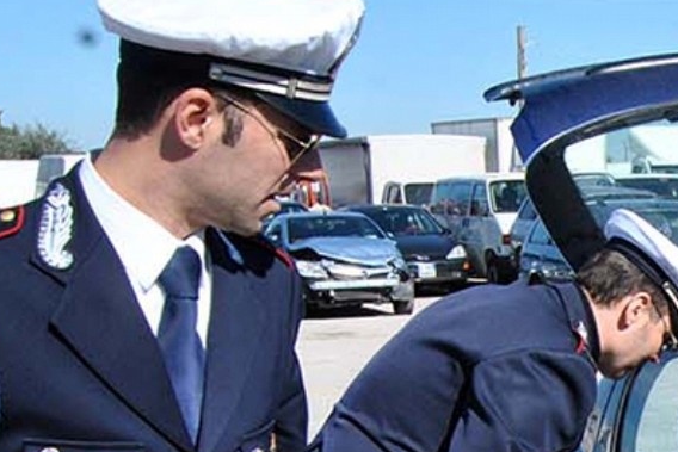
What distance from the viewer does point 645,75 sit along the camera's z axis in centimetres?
299

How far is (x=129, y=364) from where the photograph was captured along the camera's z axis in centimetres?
144

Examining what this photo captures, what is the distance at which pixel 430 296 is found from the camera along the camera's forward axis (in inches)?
669

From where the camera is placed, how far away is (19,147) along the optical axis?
54.7 meters

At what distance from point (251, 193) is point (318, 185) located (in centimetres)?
49

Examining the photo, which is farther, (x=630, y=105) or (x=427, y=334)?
(x=630, y=105)

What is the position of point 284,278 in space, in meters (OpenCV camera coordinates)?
(-0.09, 0.09, 1.80)

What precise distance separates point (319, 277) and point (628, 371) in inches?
452

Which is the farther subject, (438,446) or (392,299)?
(392,299)

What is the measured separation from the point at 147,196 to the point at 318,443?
1.29m

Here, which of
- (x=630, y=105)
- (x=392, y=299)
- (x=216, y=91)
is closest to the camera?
(x=216, y=91)

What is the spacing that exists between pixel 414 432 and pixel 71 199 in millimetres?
1174

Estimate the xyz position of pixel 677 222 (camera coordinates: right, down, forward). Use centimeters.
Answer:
(103, -1, 324)

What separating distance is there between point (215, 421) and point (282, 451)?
280 millimetres

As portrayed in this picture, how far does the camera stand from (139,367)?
56.8 inches

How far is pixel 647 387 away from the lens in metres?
3.03

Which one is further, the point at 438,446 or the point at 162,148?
the point at 438,446

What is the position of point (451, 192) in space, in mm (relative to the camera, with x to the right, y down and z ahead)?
(2024, -600, 19172)

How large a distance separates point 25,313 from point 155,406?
0.21 metres

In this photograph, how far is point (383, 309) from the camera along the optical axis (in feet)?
50.2

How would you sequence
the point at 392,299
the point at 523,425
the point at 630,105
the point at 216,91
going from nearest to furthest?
1. the point at 216,91
2. the point at 523,425
3. the point at 630,105
4. the point at 392,299

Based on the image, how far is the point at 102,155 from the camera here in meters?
1.57

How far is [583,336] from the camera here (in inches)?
93.2
